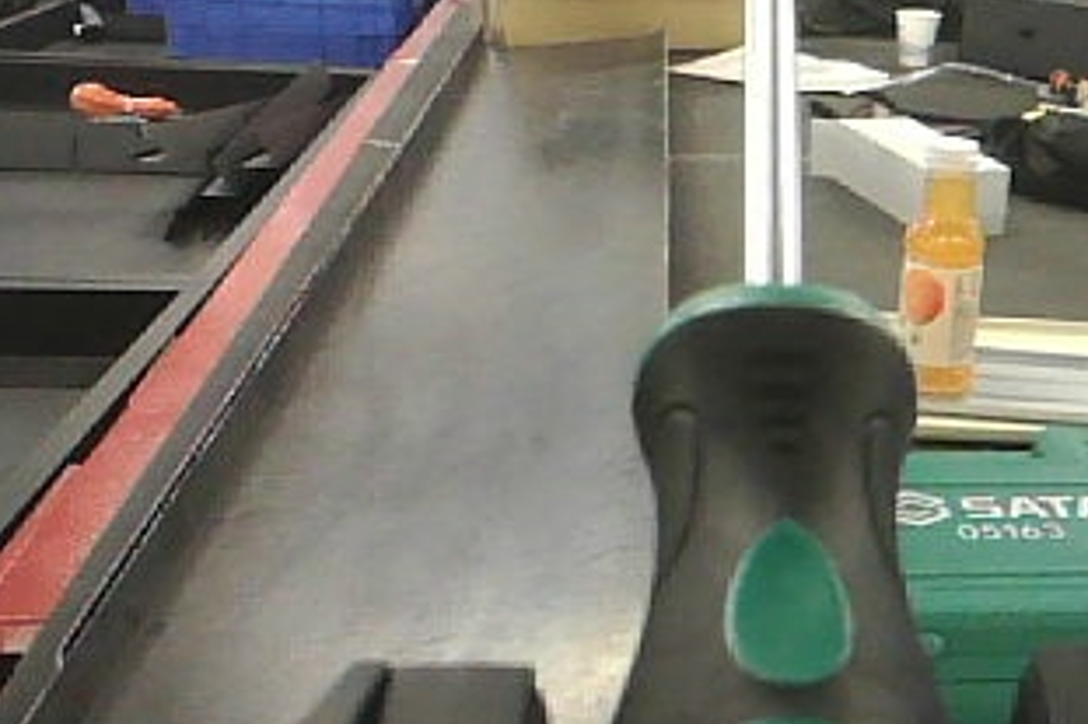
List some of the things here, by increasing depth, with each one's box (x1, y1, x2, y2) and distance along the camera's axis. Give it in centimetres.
orange drink bottle: [899, 143, 987, 399]; 131.4 cm
white paper cup: [896, 7, 941, 63]; 276.4 cm

